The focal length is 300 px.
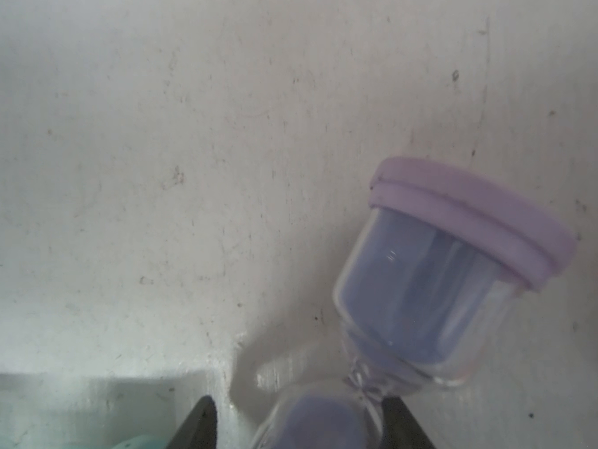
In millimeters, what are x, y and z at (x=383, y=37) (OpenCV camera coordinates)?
(26, -54, 99)

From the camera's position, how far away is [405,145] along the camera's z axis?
0.097 m

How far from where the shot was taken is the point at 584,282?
0.311 feet

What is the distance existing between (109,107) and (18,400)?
11.4cm

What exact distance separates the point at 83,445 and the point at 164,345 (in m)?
0.052

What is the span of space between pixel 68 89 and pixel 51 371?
10.2 centimetres

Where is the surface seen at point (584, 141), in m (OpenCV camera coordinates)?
(0.081, -0.022, 0.095)

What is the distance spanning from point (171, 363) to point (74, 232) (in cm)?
6.0

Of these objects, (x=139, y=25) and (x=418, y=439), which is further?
(x=139, y=25)

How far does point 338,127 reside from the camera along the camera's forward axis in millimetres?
99

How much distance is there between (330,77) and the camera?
9.9cm

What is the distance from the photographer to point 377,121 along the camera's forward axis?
98 millimetres

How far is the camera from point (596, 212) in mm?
94

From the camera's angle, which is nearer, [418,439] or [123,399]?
[418,439]

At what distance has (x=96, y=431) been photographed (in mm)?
104

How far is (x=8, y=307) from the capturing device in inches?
4.20

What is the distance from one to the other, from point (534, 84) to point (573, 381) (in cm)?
8.2

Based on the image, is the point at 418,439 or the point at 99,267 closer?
the point at 418,439

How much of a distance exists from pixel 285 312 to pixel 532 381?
76 mm

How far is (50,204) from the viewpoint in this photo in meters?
0.106

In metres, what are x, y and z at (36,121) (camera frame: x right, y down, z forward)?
(-0.103, -0.037, 0.107)
